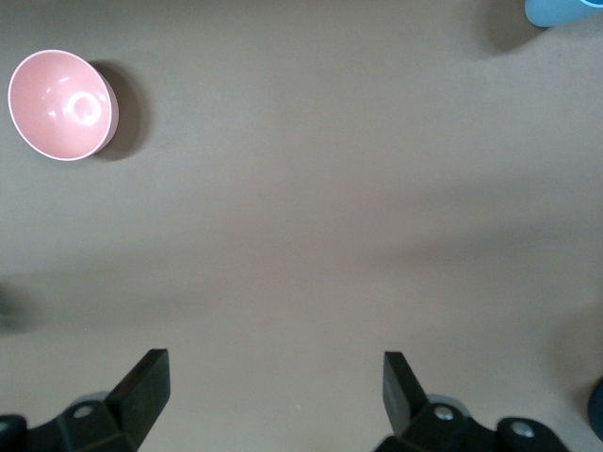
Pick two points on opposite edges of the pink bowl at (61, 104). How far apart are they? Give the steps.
Physical size: about 13.2 cm
Opposite edges: (25, 141), (96, 70)
Size in pixels = sqrt((96 - 25)^2 + (141 - 70)^2) = 100 px
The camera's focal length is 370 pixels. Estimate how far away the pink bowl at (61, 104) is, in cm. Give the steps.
Distance = focal length * physical size / size in pixels = 370 * 13.2 / 100 = 48.8 cm
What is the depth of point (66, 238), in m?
0.560
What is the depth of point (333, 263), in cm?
54.8
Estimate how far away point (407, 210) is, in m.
0.524
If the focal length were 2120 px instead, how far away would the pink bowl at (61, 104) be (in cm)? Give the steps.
Distance = focal length * physical size / size in pixels = 2120 * 13.2 / 100 = 279.8 cm
